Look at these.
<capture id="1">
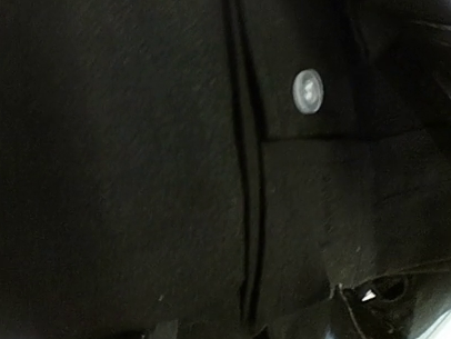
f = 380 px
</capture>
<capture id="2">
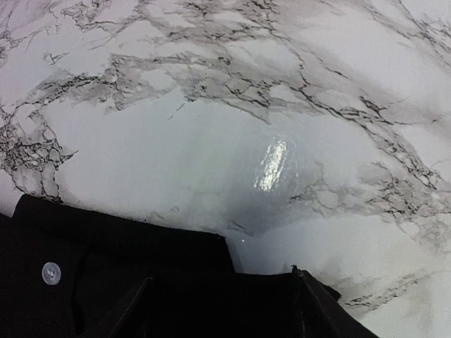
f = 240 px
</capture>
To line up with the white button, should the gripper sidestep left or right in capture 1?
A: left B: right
B: right
